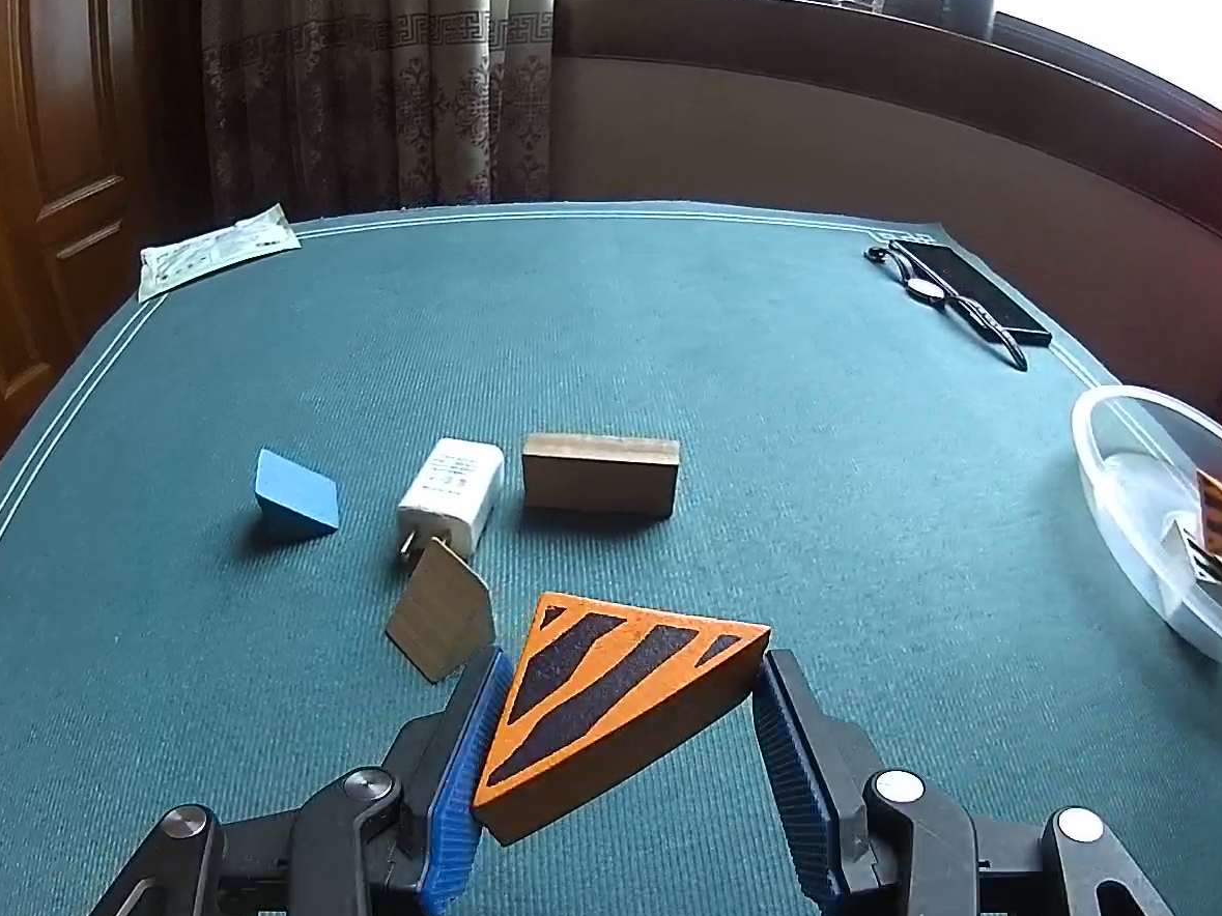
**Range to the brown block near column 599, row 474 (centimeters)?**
About 24.1 cm from the camera.

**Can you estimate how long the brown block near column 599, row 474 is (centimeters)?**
Roughly 5.9 cm at its longest.

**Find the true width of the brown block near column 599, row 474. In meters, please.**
Probably around 0.032 m.

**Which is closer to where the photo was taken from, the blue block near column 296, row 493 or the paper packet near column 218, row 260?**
Pretty sure it's the blue block.

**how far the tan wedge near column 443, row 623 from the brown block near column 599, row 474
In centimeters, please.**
The distance is about 8.3 cm.

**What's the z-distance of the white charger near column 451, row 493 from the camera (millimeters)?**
It's about 226 mm away.

